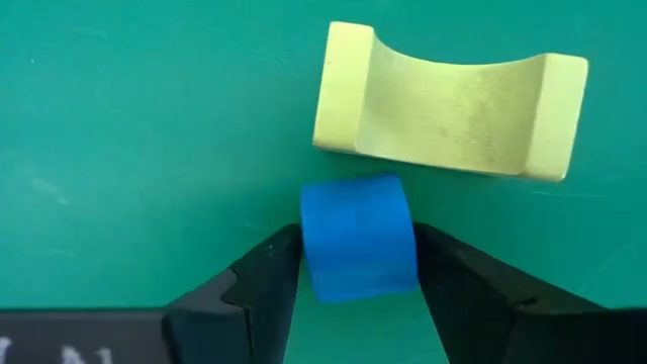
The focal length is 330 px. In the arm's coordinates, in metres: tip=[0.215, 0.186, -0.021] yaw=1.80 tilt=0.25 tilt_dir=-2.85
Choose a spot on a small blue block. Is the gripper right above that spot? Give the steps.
Small blue block: pixel (360, 238)
Going straight down, the gripper lands at: (356, 242)
Gap right in the picture: about 0.000 m
Gap up in the picture: about 0.008 m
Picture right, in the arm's axes = (cos(yaw), sin(yaw)) = (cos(1.80), sin(1.80)) = (-0.227, 0.974)
Picture up, in the arm's axes = (-sin(yaw), cos(yaw)) = (-0.974, -0.227)
Move = gap right * picture right + gap up * picture up = 0.000 * (-0.227, 0.974) + 0.008 * (-0.974, -0.227) = (-0.008, -0.002) m
Goal = tip + move = (0.215, 0.186) + (-0.008, -0.002) = (0.207, 0.184) m
Length of the move = sqrt((-0.008)^2 + (-0.002)^2) = 0.008 m
Lined up (within 0.02 m)? 0.008 < 0.02, so yes
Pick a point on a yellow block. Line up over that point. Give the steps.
Yellow block: pixel (451, 101)
Going straight down, the gripper lands at: (356, 242)
Gap right in the picture: about 0.026 m
Gap up in the picture: about 0.043 m
Picture right, in the arm's axes = (cos(yaw), sin(yaw)) = (cos(1.80), sin(1.80)) = (-0.227, 0.974)
Picture up, in the arm's axes = (-sin(yaw), cos(yaw)) = (-0.974, -0.227)
Move = gap right * picture right + gap up * picture up = 0.026 * (-0.227, 0.974) + 0.043 * (-0.974, -0.227) = (-0.048, 0.016) m
Goal = tip + move = (0.215, 0.186) + (-0.048, 0.016) = (0.167, 0.202) m
Length of the move = sqrt((-0.048)^2 + 0.016^2) = 0.051 m
Lined up before moving (within 0.02 m)? 0.051 >= 0.02, so no
